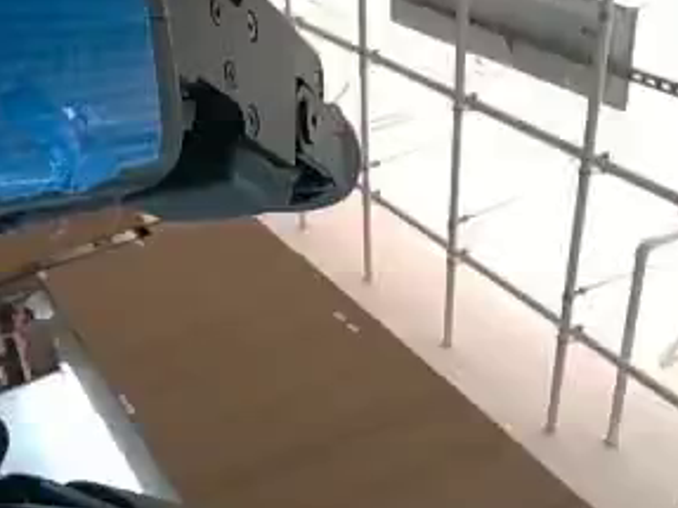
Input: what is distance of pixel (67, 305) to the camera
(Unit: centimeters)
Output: Depth: 324.8 cm.
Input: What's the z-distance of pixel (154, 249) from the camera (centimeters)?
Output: Looks like 353.2 cm.
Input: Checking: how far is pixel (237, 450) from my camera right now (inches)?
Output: The depth is 99.9 in.
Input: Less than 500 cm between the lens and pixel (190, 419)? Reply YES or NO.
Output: YES
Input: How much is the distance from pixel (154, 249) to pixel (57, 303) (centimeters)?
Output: They're about 45.2 cm apart.
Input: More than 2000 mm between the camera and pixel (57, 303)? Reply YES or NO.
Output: YES
